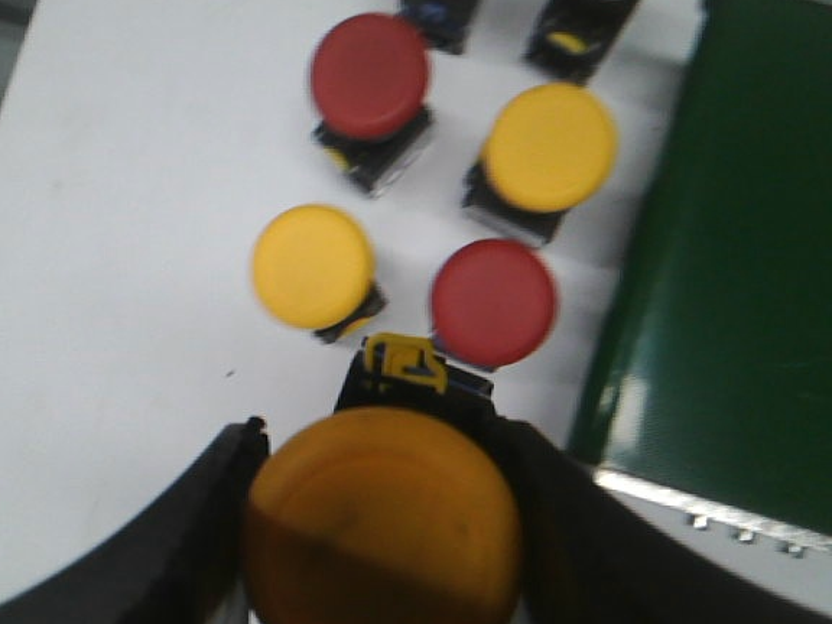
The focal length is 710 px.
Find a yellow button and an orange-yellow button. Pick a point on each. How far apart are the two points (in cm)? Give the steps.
Yellow button: at (314, 253), depth ≈ 21.7 cm
Orange-yellow button: at (380, 545), depth ≈ 9.0 cm
Gap in the image plane ≈ 5.0 cm
Depth gap = 21.7 - 9.0 = 12.7 cm
Total distance = √(gap in the image plane² + depth gap²) = √(5.0² + 12.7²) = 13.6 cm
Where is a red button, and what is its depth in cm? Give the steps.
Pixel: (371, 58)
Opposite edges: (311, 76), (428, 76)
Size in the image = 428 - 311 = 117 px
Physical size ≈ 3.6 cm
Distance = focal length · physical size / size in the image = 710 · 3.6 / 117 = 21.8 cm
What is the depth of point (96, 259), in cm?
30.1
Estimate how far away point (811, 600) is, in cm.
27.1
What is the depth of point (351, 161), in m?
0.26
